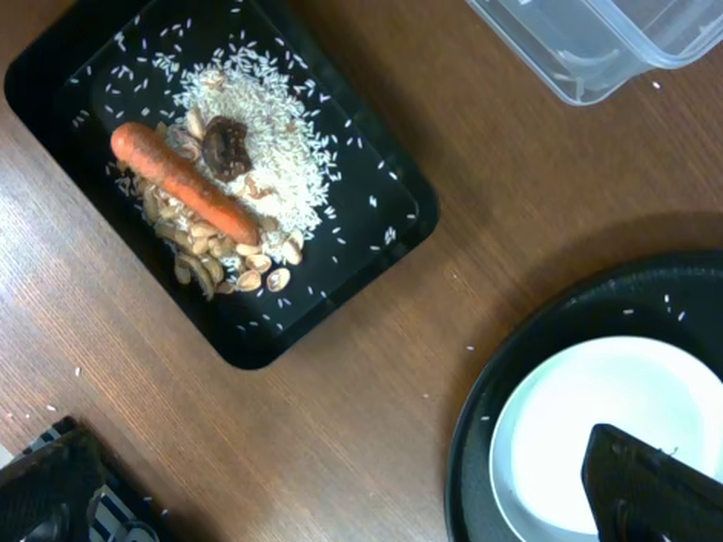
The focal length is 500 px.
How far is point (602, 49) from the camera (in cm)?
35.0
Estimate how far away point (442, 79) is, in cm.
36.4
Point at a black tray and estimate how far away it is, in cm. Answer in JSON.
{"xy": [57, 79], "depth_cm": 36.4}
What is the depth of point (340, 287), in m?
0.379
